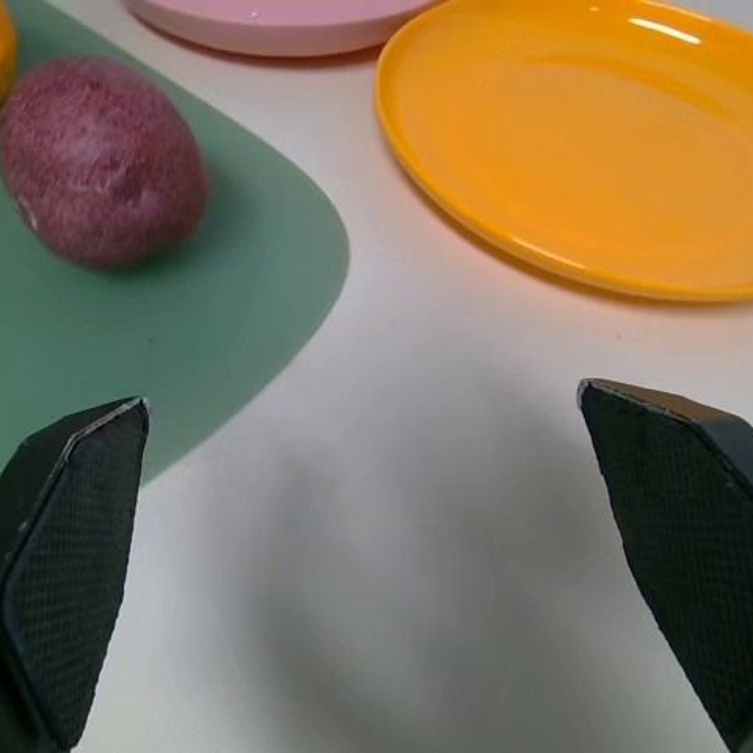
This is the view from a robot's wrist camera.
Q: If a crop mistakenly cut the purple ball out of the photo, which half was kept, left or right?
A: right
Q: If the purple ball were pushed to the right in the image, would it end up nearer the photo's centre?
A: yes
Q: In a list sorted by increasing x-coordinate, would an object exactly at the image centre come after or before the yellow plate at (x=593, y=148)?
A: before
